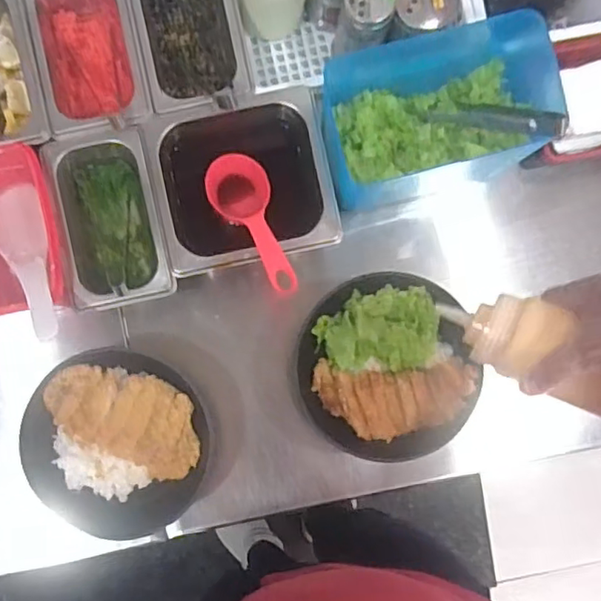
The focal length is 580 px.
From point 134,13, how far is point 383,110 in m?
0.269

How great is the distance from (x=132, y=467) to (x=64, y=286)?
0.189 m

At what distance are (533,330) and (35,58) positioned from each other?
54.0cm

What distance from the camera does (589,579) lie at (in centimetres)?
139.7

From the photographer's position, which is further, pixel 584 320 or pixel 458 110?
pixel 458 110

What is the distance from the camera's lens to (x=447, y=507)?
1395 mm

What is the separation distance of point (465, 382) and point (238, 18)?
0.430 meters

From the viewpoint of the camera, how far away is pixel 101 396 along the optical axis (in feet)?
1.830

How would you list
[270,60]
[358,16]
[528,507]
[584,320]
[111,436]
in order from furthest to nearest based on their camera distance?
[528,507]
[270,60]
[358,16]
[111,436]
[584,320]

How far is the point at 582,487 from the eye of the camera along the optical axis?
143.1cm

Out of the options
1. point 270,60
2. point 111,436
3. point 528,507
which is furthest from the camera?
point 528,507

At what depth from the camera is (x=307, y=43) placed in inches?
27.74

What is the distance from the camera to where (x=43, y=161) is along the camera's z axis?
59.2 cm

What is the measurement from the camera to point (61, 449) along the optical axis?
21.53 inches

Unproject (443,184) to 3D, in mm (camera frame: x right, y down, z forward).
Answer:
(161, -126, 719)

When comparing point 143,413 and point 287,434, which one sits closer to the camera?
point 143,413

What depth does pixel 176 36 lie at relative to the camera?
67.5cm

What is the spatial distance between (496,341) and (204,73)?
43.4cm

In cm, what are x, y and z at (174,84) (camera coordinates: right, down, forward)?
(-13.9, -22.8, 67.0)

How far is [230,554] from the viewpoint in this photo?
49.70 inches

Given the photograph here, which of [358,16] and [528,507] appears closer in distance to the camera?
[358,16]

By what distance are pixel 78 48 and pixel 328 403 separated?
0.469 metres

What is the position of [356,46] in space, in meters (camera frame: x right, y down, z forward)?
(0.053, -0.247, 0.641)
